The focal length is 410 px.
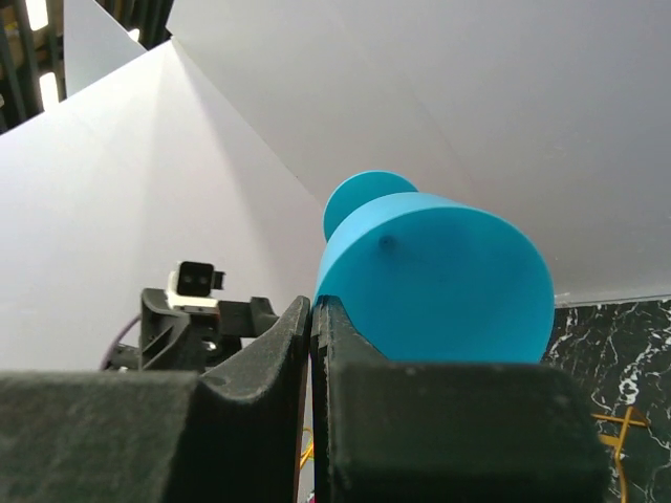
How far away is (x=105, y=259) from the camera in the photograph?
81.0 cm

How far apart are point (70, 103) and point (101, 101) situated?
5.6 centimetres

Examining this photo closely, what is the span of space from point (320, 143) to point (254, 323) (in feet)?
1.91

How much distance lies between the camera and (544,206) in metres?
0.71

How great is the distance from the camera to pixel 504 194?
0.75 meters

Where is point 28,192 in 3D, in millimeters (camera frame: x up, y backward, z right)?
(118, -765, -577)

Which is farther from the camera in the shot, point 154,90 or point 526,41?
point 154,90

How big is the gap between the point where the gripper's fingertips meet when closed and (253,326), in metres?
0.33

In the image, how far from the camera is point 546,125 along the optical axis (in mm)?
620

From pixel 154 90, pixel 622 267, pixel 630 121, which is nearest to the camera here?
pixel 630 121

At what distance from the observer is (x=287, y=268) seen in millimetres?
1002

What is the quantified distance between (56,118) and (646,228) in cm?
107.3

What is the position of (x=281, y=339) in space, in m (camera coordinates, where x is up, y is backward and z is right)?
(-0.020, -0.097, -0.013)

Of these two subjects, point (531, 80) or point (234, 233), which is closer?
point (531, 80)

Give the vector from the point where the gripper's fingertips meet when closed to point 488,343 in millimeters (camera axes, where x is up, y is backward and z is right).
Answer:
(-19, -16, 69)

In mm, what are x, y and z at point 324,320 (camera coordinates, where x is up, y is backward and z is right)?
(-18, -112, -3)

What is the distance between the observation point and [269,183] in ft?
3.35

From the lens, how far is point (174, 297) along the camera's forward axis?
46.4cm

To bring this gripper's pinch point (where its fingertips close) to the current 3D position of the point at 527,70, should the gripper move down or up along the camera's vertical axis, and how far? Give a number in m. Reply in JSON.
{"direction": "up", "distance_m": 0.281}

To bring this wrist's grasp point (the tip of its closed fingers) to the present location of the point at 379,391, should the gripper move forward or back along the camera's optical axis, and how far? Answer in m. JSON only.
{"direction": "back", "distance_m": 0.117}

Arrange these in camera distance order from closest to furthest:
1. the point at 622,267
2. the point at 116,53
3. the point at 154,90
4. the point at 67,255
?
the point at 622,267, the point at 67,255, the point at 154,90, the point at 116,53

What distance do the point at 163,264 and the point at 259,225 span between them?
0.774 feet

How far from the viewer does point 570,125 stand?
59.9cm

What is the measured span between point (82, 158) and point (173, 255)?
0.851 feet

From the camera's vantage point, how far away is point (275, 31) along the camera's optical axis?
799 mm

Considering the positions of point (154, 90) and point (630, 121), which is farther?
point (154, 90)
